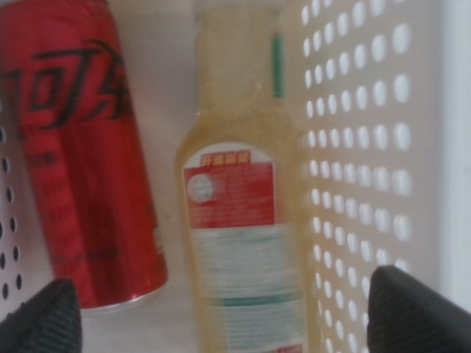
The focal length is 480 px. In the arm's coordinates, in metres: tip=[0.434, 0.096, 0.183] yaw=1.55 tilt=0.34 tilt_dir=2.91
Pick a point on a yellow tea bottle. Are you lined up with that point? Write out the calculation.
Yellow tea bottle: at (243, 209)
Where the gripper would land: (209, 253)
Offset right in the picture ~ 0.015 m
Offset up in the picture ~ 0.019 m
Picture right, in the arm's axes = (cos(yaw), sin(yaw)) = (cos(1.55), sin(1.55)) = (0.021, 1.000)
Picture up, in the arm's axes = (-sin(yaw), cos(yaw)) = (-1.000, 0.021)
Move = offset right * picture right + offset up * picture up = 0.015 * (0.021, 1.000) + 0.019 * (-1.000, 0.021) = (-0.019, 0.015) m
Target = tip + move = (0.434, 0.096) + (-0.019, 0.015) = (0.415, 0.111) m
Distance to move = sqrt((-0.019)**2 + 0.015**2) = 0.024 m
Lined up (within 0.02 m)? 0.024 >= 0.02, so no
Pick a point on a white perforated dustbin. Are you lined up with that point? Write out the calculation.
White perforated dustbin: at (360, 146)
Where the gripper would land: (209, 253)
Offset right in the picture ~ 0.063 m
Offset up in the picture ~ 0.044 m
Picture right, in the arm's axes = (cos(yaw), sin(yaw)) = (cos(1.55), sin(1.55)) = (0.021, 1.000)
Picture up, in the arm's axes = (-sin(yaw), cos(yaw)) = (-1.000, 0.021)
Move = offset right * picture right + offset up * picture up = 0.063 * (0.021, 1.000) + 0.044 * (-1.000, 0.021) = (-0.043, 0.064) m
Target = tip + move = (0.434, 0.096) + (-0.043, 0.064) = (0.391, 0.160) m
Distance to move = sqrt((-0.043)**2 + 0.064**2) = 0.077 m
Lined up (within 0.02 m)? 0.077 >= 0.02, so no
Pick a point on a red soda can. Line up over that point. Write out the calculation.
Red soda can: at (76, 157)
Where the gripper would land: (209, 253)
Offset right in the picture ~ -0.059 m
Offset up in the picture ~ 0.045 m
Picture right, in the arm's axes = (cos(yaw), sin(yaw)) = (cos(1.55), sin(1.55)) = (0.021, 1.000)
Picture up, in the arm's axes = (-sin(yaw), cos(yaw)) = (-1.000, 0.021)
Move = offset right * picture right + offset up * picture up = -0.059 * (0.021, 1.000) + 0.045 * (-1.000, 0.021) = (-0.046, -0.058) m
Target = tip + move = (0.434, 0.096) + (-0.046, -0.058) = (0.388, 0.038) m
Distance to move = sqrt((-0.046)**2 + (-0.058)**2) = 0.074 m
Lined up already (within 0.02 m)? 0.074 >= 0.02, so no
